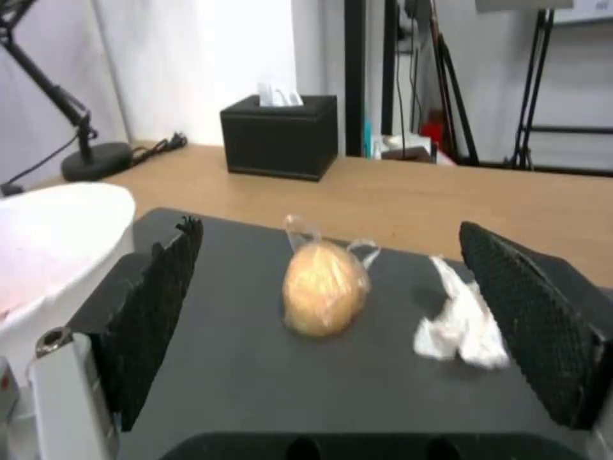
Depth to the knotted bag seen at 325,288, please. 28.5 centimeters
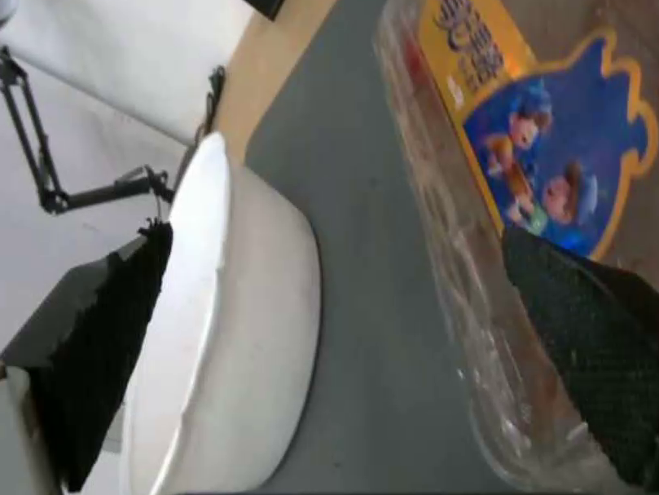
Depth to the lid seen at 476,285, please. 20.4 centimeters
